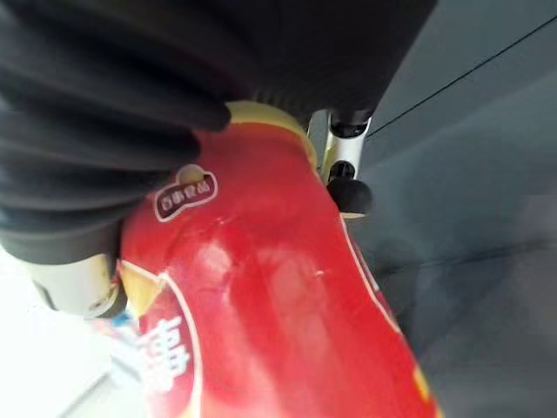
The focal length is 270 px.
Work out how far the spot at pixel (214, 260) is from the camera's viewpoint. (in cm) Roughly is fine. 7 centimeters
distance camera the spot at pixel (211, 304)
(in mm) 67 millimeters
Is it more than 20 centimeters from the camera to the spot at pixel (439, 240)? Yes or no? yes
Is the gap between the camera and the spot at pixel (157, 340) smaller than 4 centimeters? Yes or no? no
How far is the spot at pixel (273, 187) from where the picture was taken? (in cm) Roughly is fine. 7 centimeters
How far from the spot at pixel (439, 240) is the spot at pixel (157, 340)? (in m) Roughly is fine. 0.41 meters
